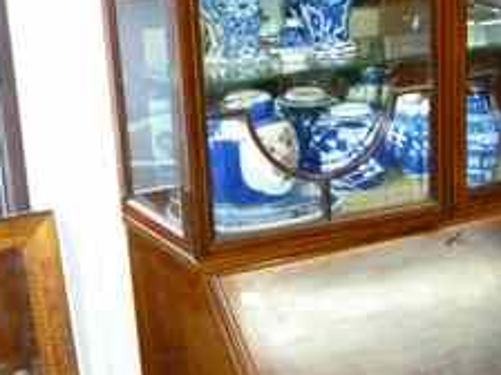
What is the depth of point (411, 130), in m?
1.853
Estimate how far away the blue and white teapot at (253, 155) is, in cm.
174.7
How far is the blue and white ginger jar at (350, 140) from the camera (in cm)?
183.6
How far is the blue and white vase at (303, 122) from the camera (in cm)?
181.5
